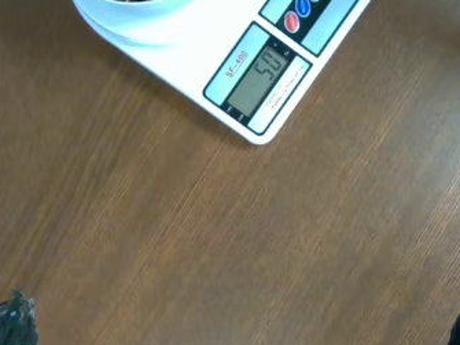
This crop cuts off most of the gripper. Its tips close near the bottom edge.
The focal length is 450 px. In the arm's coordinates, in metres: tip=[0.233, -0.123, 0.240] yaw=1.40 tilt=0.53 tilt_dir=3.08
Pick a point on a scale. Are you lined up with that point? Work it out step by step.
Scale: pixel (282, 55)
Where the gripper would land: (268, 238)
Gap right in the image ≈ 0.009 m
Gap up in the image ≈ 0.137 m
Image right, in the arm's axes = (cos(yaw), sin(yaw)) = (cos(1.40), sin(1.40)) = (0.170, 0.985)
Image up, in the arm's axes = (-sin(yaw), cos(yaw)) = (-0.985, 0.170)
Move = gap right · image right + gap up · image up = 0.009 · (0.170, 0.985) + 0.137 · (-0.985, 0.170) = (-0.133, 0.032) m
Target = tip + move = (0.233, -0.123) + (-0.133, 0.032) = (0.100, -0.091) m
Length of the move = √((-0.133)² + 0.032²) = 0.137 m
Lined up (within 0.02 m)? 0.137 ≥ 0.02, so no
